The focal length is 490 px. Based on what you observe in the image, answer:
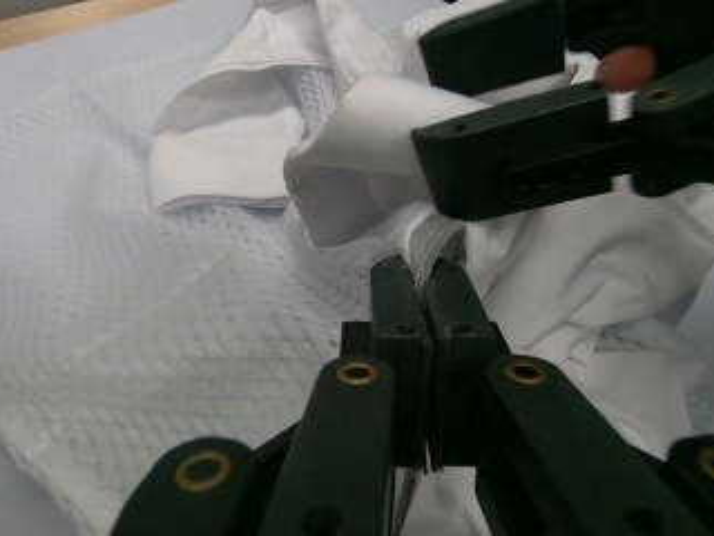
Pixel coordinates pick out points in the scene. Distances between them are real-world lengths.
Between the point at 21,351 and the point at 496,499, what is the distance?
19.3cm

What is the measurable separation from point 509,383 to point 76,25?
424mm

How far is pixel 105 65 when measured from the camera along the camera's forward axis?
12.50 inches

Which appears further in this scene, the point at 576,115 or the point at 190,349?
the point at 190,349

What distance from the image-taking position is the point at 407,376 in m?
0.079

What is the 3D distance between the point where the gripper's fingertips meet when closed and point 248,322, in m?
0.111

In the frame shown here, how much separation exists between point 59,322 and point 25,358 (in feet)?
0.058

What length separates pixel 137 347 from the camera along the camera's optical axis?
0.630 feet

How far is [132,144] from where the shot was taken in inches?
10.68

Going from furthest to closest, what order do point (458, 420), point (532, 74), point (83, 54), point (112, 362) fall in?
point (83, 54) > point (112, 362) > point (532, 74) > point (458, 420)

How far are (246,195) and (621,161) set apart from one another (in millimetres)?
193

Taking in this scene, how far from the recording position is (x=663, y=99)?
8.7 cm

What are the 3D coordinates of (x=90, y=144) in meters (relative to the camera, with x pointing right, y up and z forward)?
(-0.147, 0.069, 0.269)

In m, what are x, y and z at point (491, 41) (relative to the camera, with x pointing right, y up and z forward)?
(0.040, 0.068, 0.143)

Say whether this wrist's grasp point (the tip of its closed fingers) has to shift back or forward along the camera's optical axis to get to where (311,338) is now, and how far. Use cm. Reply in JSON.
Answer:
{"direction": "forward", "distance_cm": 9.1}

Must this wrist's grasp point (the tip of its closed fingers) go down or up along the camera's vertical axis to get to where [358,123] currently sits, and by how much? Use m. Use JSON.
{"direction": "up", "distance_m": 0.038}

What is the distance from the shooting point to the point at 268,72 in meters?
0.274

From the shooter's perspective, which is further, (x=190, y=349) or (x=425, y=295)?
(x=190, y=349)

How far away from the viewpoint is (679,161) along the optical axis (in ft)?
0.311

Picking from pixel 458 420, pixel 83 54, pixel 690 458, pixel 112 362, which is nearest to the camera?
pixel 690 458

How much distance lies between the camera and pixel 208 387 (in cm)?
18.6

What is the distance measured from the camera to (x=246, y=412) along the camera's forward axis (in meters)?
0.183

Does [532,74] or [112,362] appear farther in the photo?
[112,362]

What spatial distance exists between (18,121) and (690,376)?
36.7 centimetres

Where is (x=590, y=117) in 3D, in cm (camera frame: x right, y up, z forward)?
(3.9, 2.5, 8.0)

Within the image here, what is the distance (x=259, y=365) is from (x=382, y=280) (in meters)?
0.112

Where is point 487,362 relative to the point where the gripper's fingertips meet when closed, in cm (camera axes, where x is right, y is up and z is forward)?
(0.9, -0.7, -3.8)
